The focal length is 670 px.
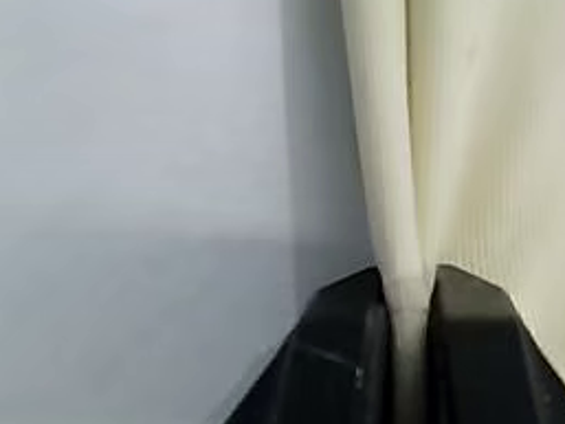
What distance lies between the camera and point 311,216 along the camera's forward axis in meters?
0.096

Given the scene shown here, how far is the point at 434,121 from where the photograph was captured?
93 millimetres

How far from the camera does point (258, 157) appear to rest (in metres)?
0.095

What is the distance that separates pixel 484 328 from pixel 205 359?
0.039 metres

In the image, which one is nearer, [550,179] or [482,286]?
[482,286]

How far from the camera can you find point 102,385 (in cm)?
8.9

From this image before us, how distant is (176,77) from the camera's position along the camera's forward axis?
9.4cm

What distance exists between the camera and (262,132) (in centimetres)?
9.5

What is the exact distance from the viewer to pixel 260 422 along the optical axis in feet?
0.215

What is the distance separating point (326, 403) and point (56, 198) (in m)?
0.045

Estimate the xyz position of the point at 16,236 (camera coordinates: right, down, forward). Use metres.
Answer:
(-0.031, 0.003, 0.088)

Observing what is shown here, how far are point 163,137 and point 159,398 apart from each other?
3.4 centimetres

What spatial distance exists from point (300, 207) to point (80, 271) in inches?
1.14

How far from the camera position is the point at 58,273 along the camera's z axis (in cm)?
8.9

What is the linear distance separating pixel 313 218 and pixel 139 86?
0.093 feet

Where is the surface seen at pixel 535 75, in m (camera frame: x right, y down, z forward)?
(0.039, -0.022, 0.100)

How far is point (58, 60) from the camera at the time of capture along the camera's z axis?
0.298 ft

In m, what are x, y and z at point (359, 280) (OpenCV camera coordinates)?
(0.009, 0.008, 0.077)
